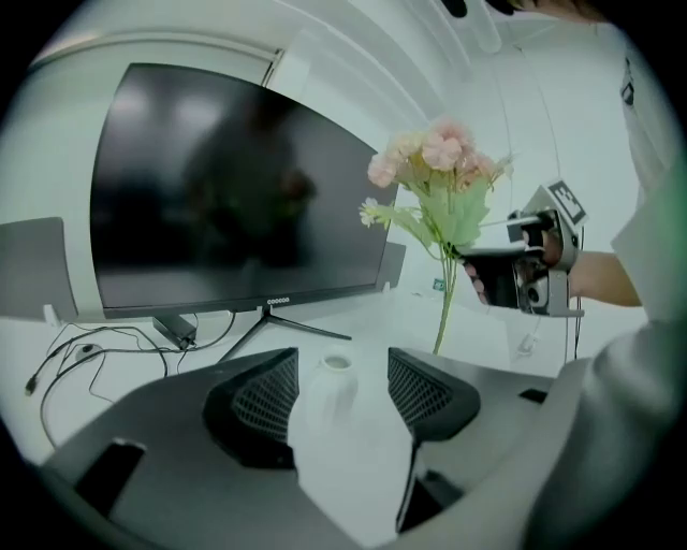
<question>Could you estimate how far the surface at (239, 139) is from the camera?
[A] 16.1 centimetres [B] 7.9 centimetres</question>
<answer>A</answer>
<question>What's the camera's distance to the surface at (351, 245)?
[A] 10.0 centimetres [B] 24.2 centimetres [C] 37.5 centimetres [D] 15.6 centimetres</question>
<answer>C</answer>
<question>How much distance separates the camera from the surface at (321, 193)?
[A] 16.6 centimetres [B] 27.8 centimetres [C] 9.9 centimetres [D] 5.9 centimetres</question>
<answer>B</answer>
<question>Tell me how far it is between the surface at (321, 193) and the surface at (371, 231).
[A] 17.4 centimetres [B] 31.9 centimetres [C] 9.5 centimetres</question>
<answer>A</answer>
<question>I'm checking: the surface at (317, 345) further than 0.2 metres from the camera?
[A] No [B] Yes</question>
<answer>B</answer>
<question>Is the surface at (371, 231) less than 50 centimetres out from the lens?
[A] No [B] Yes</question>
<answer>B</answer>
